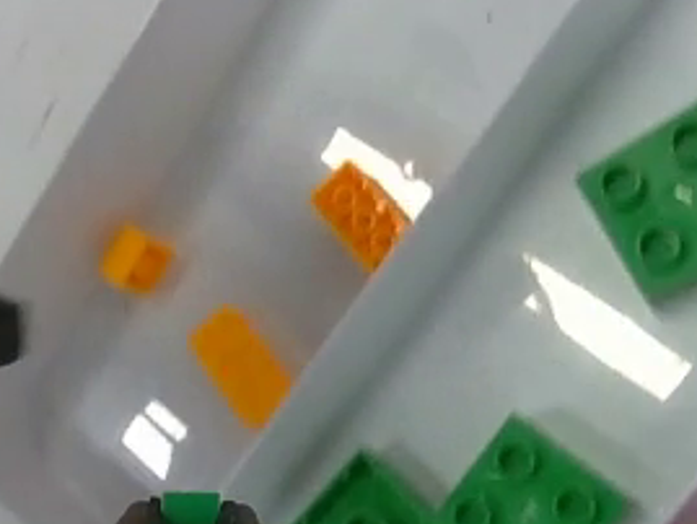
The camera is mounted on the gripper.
| measured depth of pixel (291, 16) | 30 cm |
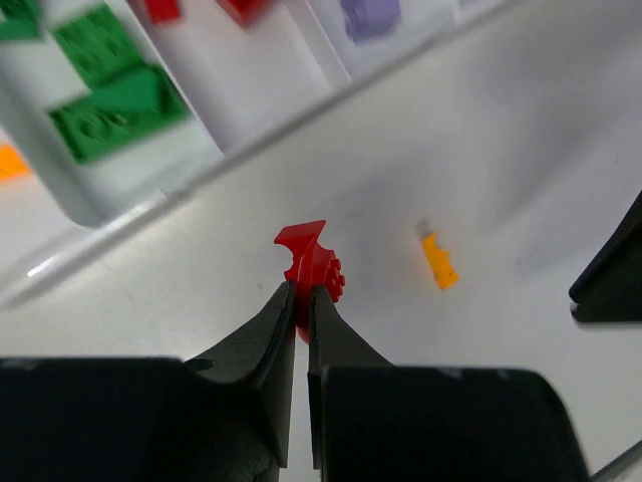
| measured depth of pixel (544, 151) | 28 cm |
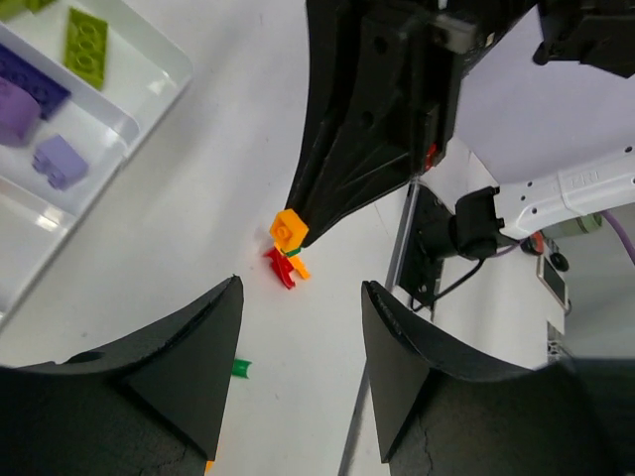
| measured depth of pixel (50, 100) | 32 cm |
